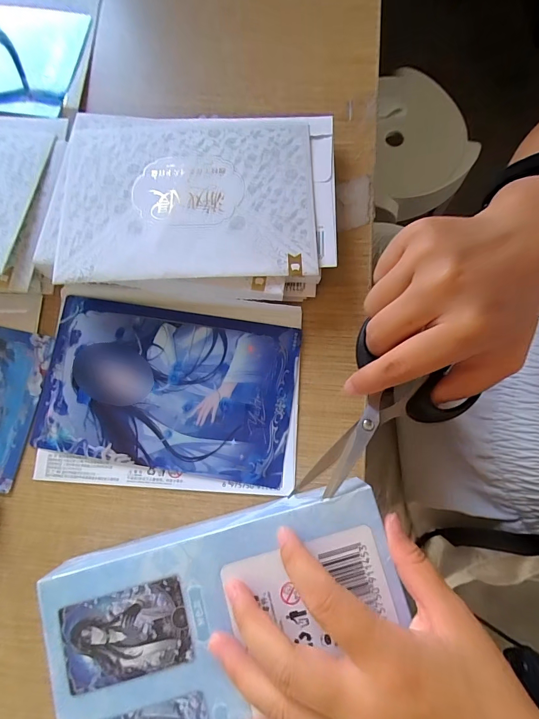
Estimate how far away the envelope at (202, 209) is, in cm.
25.7
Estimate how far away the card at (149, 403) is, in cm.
25.2
